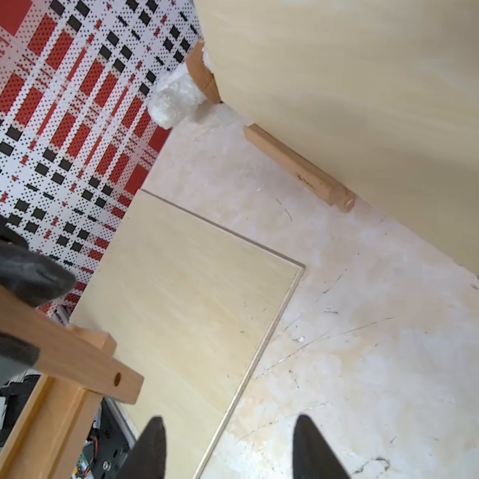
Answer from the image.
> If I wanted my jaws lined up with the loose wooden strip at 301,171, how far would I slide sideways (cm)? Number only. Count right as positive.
+8.9
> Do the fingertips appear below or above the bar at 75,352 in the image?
below
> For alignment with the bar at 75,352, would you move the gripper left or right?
left
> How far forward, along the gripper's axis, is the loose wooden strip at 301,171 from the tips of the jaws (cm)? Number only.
32.2
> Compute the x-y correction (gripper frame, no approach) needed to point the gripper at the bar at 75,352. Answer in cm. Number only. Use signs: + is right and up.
-7.2, -2.2
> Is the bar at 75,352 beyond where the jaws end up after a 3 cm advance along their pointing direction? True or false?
true
